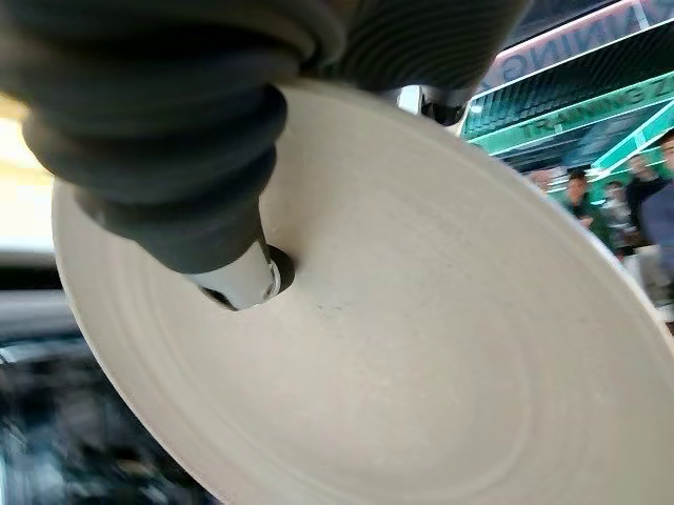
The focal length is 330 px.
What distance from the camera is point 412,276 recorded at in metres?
0.104

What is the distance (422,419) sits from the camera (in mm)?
137

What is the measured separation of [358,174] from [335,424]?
12.6cm

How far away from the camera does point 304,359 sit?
5.89 inches

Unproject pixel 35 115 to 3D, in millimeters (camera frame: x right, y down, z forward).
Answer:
(-39, -21, 45)

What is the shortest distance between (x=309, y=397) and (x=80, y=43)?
15.1 cm

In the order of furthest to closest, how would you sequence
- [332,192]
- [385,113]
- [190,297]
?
1. [190,297]
2. [332,192]
3. [385,113]

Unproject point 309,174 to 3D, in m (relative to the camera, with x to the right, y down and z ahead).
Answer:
(-0.003, -0.023, 0.084)

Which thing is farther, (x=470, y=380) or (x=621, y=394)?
(x=470, y=380)

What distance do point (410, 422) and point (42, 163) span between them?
146mm

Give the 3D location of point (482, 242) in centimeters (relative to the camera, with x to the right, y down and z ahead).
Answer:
(3.7, -0.6, 7.6)

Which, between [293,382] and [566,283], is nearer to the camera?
[566,283]

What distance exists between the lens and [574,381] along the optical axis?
8.4 centimetres

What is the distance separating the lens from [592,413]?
0.083 meters

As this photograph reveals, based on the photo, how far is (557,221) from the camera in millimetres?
60

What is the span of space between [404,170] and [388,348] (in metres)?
0.077

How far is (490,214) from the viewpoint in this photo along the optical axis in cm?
6.8

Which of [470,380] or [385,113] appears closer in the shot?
[385,113]

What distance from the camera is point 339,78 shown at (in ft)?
0.204

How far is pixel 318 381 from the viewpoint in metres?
0.153

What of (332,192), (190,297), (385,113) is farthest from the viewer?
(190,297)

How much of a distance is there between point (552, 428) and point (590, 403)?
0.020m

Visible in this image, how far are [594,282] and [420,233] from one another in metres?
0.038
